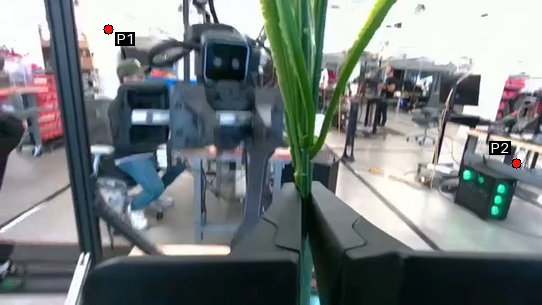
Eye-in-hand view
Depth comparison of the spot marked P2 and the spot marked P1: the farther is the spot marked P1.
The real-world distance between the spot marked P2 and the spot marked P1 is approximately 6.0 m.
